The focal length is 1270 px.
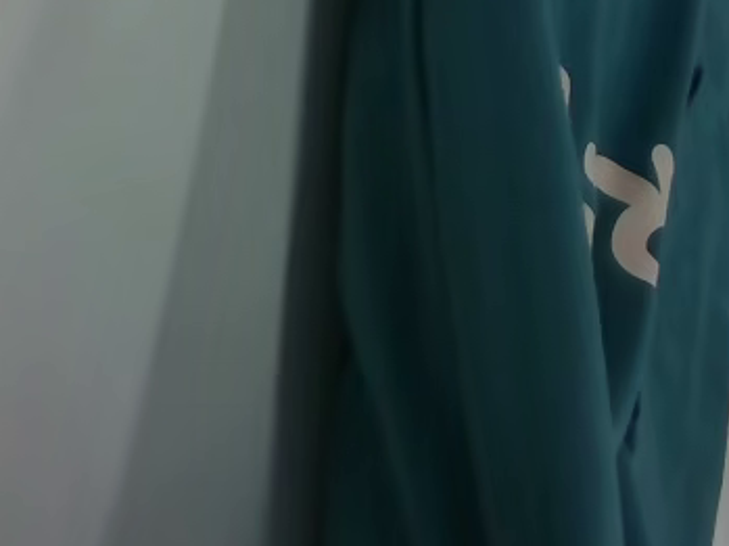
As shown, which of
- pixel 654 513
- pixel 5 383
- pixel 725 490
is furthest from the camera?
pixel 725 490

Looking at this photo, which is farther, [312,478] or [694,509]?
[694,509]

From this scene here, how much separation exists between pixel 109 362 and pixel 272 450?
2.15 inches

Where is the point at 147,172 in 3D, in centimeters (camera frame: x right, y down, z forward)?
(-3.4, -1.6, 19.9)

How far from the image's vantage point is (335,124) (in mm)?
254

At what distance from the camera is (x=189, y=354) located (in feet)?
0.696

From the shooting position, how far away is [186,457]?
21.4 cm

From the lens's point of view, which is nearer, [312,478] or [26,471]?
[26,471]

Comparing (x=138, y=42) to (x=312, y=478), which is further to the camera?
(x=312, y=478)

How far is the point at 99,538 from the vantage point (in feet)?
0.636

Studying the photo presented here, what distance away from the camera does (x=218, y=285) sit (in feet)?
0.718

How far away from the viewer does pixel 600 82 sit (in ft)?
1.331

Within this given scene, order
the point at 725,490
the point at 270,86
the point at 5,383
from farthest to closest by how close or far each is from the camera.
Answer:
the point at 725,490 > the point at 270,86 > the point at 5,383

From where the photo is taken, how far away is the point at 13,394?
0.175 m

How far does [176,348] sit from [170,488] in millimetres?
23

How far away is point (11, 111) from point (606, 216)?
0.900 ft

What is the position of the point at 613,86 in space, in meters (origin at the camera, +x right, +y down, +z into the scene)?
(0.081, -0.061, 0.422)

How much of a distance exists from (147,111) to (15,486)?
0.061m

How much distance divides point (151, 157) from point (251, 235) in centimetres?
3.3

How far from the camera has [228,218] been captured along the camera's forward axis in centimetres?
22.1

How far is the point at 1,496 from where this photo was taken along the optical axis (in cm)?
17.4

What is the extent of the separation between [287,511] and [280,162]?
67 mm

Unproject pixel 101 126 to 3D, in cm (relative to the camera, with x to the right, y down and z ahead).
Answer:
(-3.9, -2.2, 18.8)
